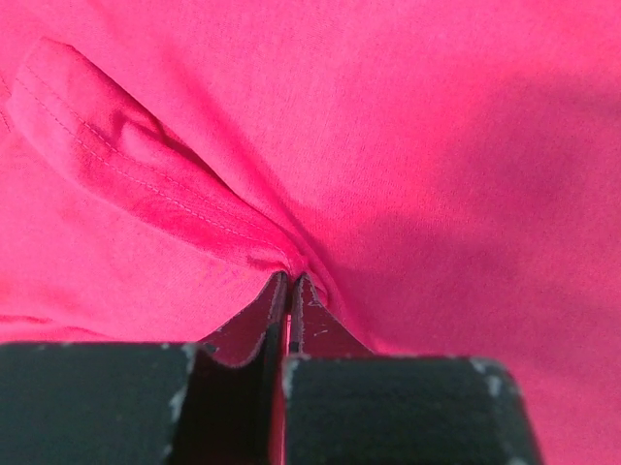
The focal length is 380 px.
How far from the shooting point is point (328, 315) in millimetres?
99

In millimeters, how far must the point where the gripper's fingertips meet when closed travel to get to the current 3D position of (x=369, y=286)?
32

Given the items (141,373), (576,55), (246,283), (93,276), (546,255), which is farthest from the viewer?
(93,276)

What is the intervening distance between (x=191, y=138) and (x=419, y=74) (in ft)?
0.292

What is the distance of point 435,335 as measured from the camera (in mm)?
157

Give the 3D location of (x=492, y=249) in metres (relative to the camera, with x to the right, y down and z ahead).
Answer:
(0.069, 0.006, 0.143)

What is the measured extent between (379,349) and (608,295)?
3.47 inches

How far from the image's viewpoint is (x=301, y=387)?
3.2 centimetres

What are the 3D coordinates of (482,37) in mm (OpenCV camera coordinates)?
(57, -65, 123)

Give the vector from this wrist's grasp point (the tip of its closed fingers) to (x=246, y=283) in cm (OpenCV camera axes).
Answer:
(-2.1, 0.3, 1.4)

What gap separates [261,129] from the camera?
5.89 inches

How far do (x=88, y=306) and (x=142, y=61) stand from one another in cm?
12.3

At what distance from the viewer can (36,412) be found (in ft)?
0.100

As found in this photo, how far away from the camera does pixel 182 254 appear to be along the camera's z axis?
0.558 ft

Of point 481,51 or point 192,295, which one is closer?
point 481,51

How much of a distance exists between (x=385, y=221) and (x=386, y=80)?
0.169ft

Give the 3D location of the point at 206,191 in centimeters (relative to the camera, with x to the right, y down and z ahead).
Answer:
(-4.3, -1.8, 15.7)

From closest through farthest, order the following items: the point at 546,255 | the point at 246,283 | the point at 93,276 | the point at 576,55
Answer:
the point at 576,55, the point at 546,255, the point at 246,283, the point at 93,276

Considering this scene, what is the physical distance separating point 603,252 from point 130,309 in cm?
20.2

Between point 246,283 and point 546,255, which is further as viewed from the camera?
point 246,283

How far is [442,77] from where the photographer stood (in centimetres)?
13.0

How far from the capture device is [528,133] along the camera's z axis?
0.420ft

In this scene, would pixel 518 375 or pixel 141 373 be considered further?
pixel 518 375

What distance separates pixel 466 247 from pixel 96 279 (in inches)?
6.79

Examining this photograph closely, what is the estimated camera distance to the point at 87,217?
0.180m

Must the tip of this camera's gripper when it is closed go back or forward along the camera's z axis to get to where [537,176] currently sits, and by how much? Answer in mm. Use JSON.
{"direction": "back", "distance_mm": 18}

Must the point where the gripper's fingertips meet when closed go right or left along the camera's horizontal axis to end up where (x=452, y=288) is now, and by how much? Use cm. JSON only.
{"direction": "right", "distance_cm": 6.3}
